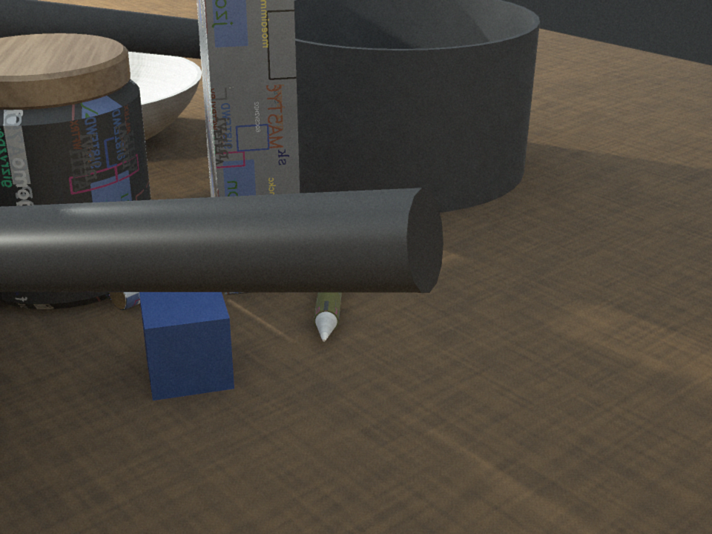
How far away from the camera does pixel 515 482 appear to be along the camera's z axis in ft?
1.132

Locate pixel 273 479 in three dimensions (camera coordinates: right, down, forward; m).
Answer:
(-0.029, 0.075, 0.347)

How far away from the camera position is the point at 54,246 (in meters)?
0.230

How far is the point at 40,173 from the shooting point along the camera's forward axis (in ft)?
1.396

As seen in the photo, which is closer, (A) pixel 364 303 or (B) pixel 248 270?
(B) pixel 248 270

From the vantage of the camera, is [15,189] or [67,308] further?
[67,308]

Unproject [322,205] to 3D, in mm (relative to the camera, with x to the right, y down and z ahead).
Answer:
(-7, -13, 205)

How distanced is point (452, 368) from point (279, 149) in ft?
0.413

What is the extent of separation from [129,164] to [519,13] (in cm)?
28.7

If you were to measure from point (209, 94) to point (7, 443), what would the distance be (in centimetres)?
17.5

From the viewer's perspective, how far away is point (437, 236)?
21.0cm

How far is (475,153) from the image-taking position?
55.6cm

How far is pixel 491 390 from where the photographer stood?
39.7 centimetres

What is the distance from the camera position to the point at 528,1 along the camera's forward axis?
14.589 feet

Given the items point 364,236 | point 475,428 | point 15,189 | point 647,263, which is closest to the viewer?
point 364,236

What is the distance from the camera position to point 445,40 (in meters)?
0.671

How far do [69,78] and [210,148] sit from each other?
9.1cm
